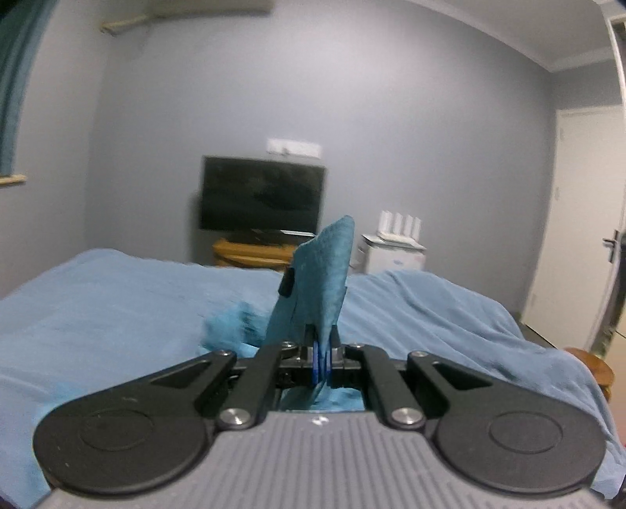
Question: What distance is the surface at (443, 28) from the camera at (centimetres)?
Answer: The depth is 165.9 cm.

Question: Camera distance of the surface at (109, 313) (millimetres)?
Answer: Maybe 605 mm.

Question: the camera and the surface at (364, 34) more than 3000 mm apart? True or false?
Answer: False.

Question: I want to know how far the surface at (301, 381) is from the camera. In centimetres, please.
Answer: Depth: 10.6 cm.

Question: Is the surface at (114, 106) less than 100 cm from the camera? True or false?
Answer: False.

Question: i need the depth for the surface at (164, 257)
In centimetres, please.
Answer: That's 194.9 cm.

